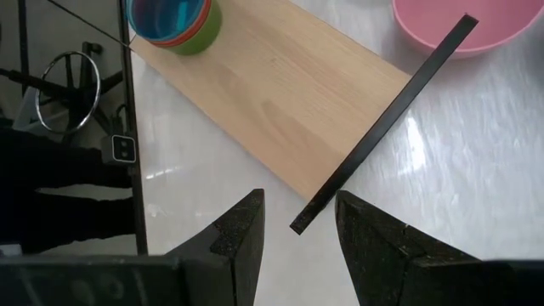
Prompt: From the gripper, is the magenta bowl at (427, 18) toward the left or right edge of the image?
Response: right

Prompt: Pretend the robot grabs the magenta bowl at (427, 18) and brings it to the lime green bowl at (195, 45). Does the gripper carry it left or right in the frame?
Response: left

